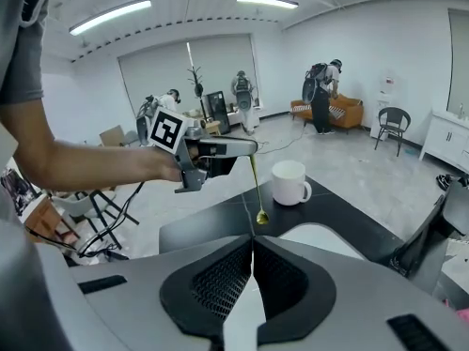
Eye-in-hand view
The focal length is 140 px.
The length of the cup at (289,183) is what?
115 mm
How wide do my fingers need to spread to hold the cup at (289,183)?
80 mm
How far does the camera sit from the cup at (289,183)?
317 mm
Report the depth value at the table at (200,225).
337 mm
